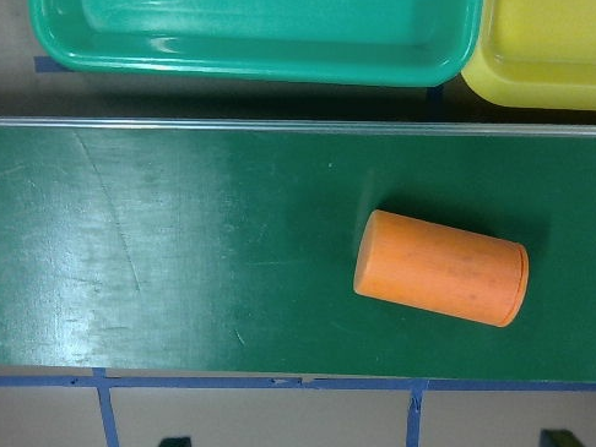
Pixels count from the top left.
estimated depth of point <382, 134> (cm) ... 29.8
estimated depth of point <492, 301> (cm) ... 28.6
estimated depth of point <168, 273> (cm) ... 33.3
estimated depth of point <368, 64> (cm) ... 32.3
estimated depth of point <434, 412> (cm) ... 43.4
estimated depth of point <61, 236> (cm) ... 33.1
